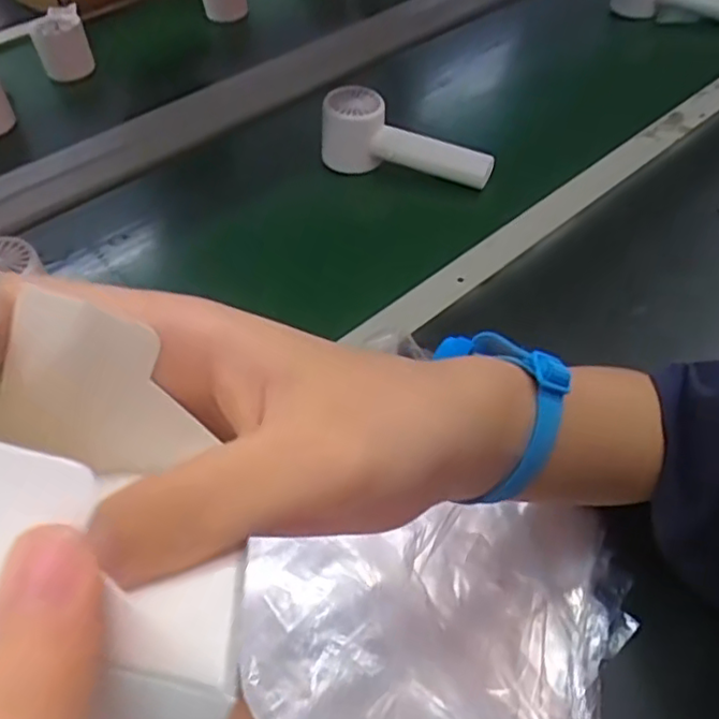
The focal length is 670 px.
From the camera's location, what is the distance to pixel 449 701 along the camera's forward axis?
0.30 m

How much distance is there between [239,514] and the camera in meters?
0.13

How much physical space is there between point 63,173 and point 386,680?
576 mm

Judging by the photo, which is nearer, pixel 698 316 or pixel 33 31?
pixel 698 316

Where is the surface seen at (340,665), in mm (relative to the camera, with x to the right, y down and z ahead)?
(-9, 139, 304)

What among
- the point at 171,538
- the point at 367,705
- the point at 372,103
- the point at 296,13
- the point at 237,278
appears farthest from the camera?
the point at 296,13

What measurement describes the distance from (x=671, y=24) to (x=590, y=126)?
26.4 cm

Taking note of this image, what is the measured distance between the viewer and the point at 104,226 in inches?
22.42

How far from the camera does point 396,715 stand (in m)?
0.29

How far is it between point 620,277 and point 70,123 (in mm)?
636

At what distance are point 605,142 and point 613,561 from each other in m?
0.90

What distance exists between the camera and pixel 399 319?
1.617 feet

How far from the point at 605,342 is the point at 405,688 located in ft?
0.98

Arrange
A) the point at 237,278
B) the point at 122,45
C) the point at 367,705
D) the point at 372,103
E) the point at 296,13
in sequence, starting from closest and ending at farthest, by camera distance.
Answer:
the point at 367,705 → the point at 372,103 → the point at 237,278 → the point at 122,45 → the point at 296,13

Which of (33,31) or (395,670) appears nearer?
(395,670)

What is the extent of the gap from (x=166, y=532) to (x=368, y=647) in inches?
8.45

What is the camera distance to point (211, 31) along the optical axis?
0.85 metres

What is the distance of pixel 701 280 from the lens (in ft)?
1.69

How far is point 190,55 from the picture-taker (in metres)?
0.87

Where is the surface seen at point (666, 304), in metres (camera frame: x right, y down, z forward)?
(0.228, -0.041, 0.497)

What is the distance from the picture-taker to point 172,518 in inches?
4.91

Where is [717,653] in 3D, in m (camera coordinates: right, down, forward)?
(0.178, 0.146, 0.333)

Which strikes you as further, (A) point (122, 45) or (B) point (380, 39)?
(B) point (380, 39)
